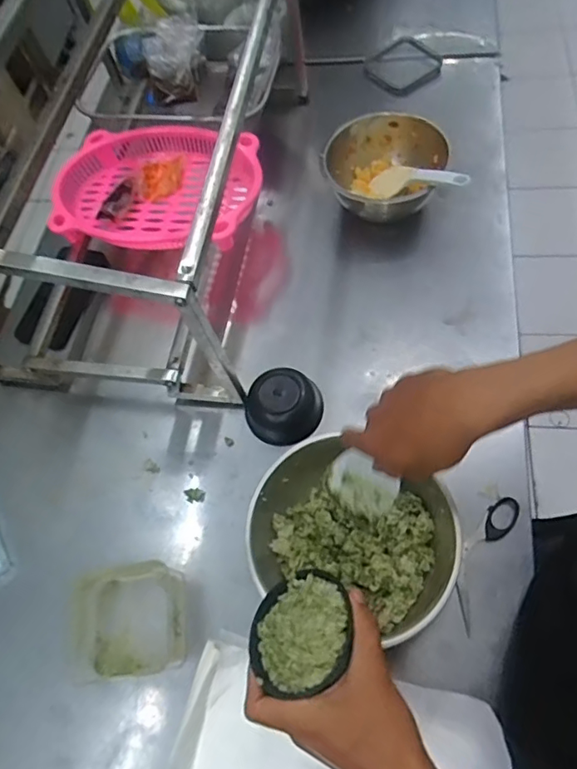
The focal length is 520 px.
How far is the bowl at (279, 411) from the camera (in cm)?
60.2
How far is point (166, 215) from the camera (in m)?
0.687
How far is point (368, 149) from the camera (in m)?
0.670
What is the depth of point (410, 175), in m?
0.671
